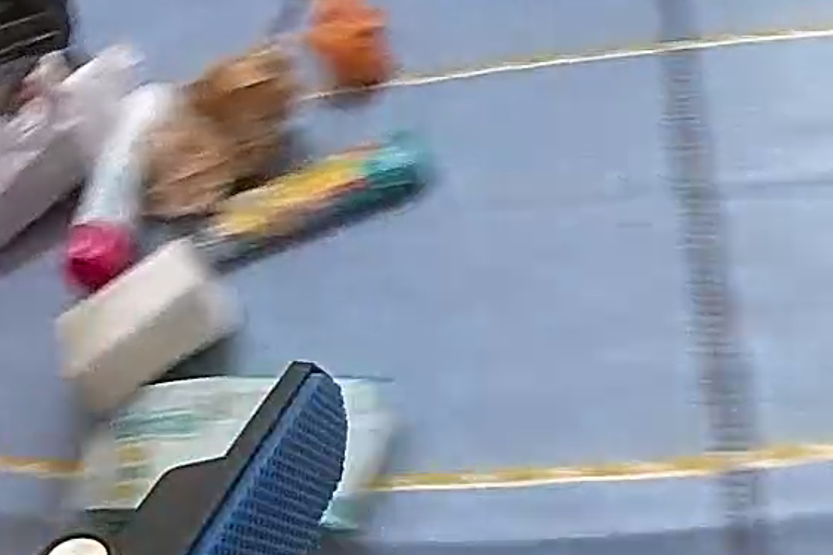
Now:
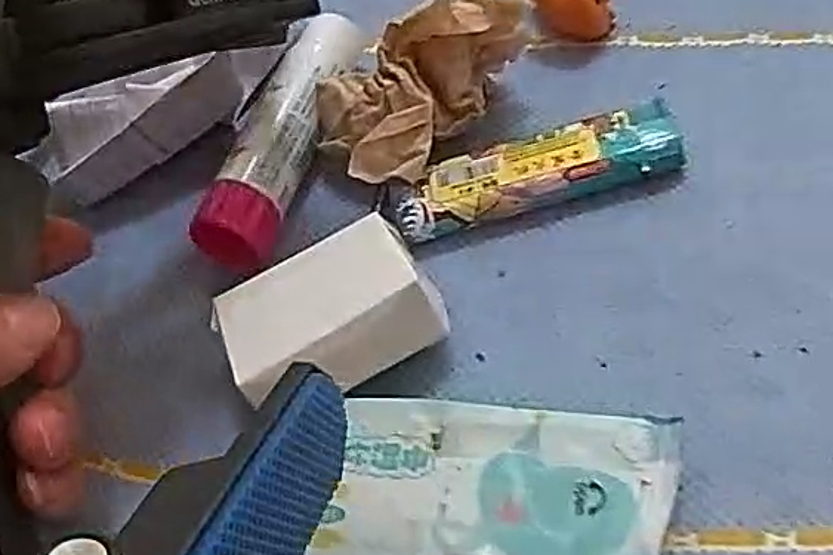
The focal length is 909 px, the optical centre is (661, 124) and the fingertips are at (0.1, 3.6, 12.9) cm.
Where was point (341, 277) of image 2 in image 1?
[147, 293]
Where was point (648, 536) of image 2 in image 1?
[357, 472]
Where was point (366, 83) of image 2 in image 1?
[171, 136]
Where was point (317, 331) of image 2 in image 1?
[122, 335]
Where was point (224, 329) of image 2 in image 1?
[62, 342]
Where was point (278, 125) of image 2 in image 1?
[115, 177]
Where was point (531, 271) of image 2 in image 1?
[306, 275]
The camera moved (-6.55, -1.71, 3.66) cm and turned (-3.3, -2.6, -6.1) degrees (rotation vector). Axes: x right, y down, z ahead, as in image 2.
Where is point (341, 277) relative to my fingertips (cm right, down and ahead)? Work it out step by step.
Same point in image 1: (147, 293)
Lens distortion: too large to triangulate
Depth ≈ 19.8 cm
Right of the camera ≈ -7.4 cm
Down from the camera ≈ 3.5 cm
From the fingertips = (right, down, depth) − fingertips = (-7.4, 3.5, 19.8) − (0.1, 3.6, 12.9) = (-7.5, -0.1, 6.9) cm
Would the fingertips close on that exact spot? no
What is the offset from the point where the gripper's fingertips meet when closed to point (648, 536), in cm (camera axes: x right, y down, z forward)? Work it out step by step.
Same point in image 1: (357, 472)
Lens distortion: too large to triangulate
Depth ≈ 16.1 cm
Right of the camera ≈ -0.2 cm
Down from the camera ≈ 7.9 cm
From the fingertips = (right, down, depth) − fingertips = (-0.2, 7.9, 16.1) − (0.1, 3.6, 12.9) = (-0.3, 4.3, 3.2) cm
Would the fingertips close on that exact spot? no
